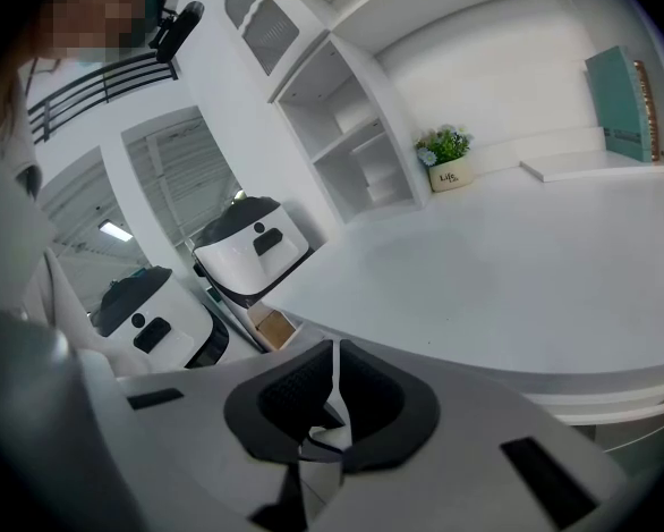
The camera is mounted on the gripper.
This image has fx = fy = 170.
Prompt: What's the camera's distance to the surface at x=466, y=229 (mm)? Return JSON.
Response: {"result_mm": 230}

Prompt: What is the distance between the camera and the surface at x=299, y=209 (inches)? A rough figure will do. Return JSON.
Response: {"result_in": 42}

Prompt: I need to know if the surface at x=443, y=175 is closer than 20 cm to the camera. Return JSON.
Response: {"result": false}

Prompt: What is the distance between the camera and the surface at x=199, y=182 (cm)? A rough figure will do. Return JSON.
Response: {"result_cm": 305}

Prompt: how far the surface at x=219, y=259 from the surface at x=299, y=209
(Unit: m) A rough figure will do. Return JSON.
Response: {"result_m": 0.58}

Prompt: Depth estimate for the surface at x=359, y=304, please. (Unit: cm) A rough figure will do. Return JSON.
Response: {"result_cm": 23}

